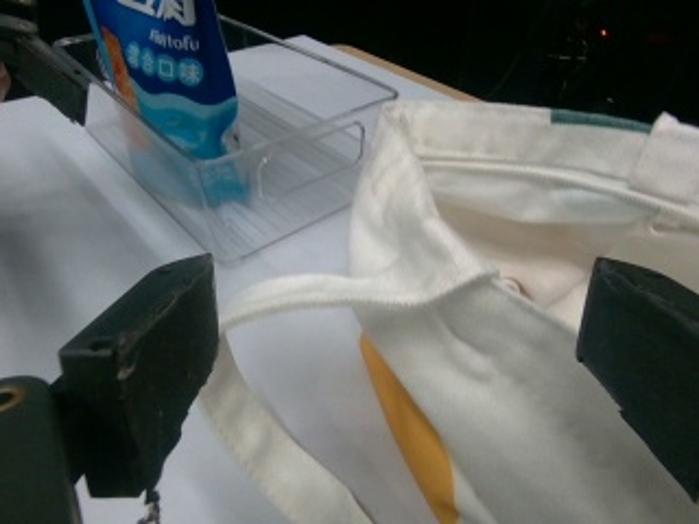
[request] Guess how far the pouch near column 167, row 66 is from the lens. A rough figure will do.
[reply] 28cm
[request] Could you check which is nearer to the camera, the strap near column 326, row 295 or the spot at pixel column 453, row 501?
[reply] the strap near column 326, row 295
[request] Tell me whether the spot at pixel column 22, row 335 is closer to the camera than the spot at pixel column 320, row 426. Write 1 for yes and 0 for no.
[reply] 0
[request] Along the viewing direction, how far away is the spot at pixel column 317, row 383? A rough figure will do.
[reply] 24cm
[request] If I'm looking through this camera, how far away is the spot at pixel column 531, row 249? A rough figure will do.
[reply] 25cm
[request] Say the depth of the spot at pixel column 586, row 86. A rough figure will do.
[reply] 182cm
